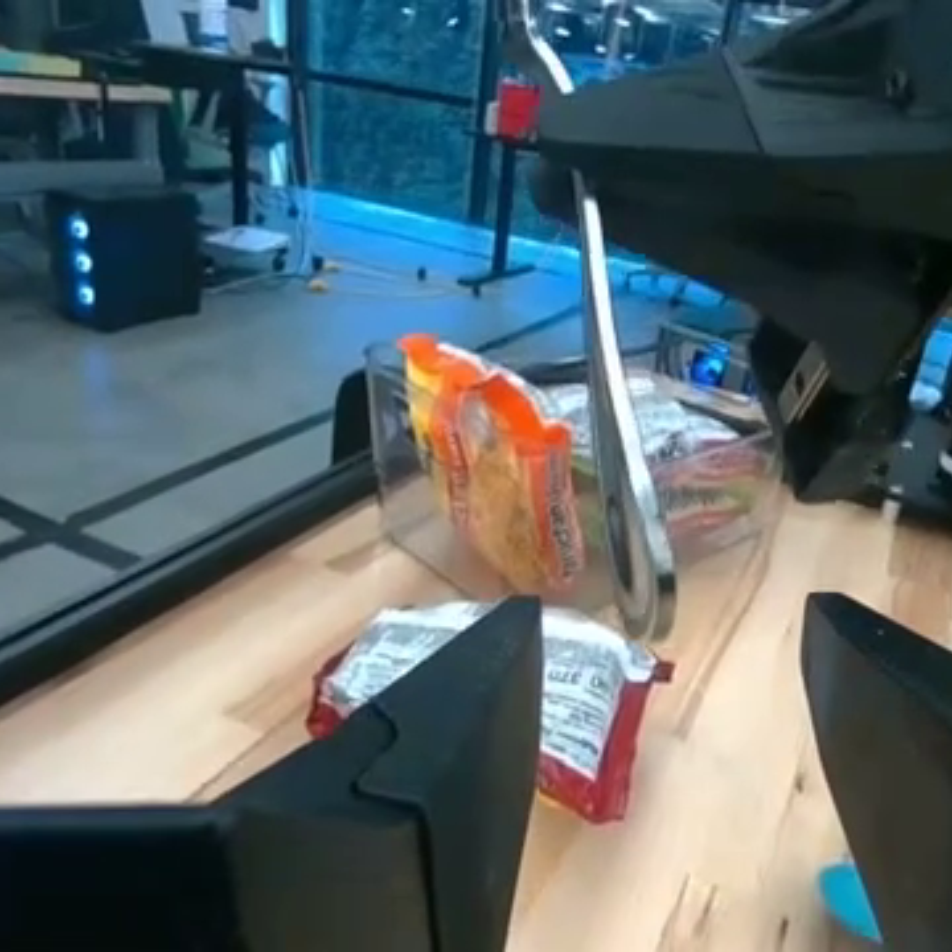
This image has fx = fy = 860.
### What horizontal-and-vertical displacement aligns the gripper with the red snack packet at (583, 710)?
Move 2.0 centimetres to the left and 12.4 centimetres down.

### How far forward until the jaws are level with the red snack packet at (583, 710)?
The red snack packet at (583, 710) is 16.2 centimetres ahead.

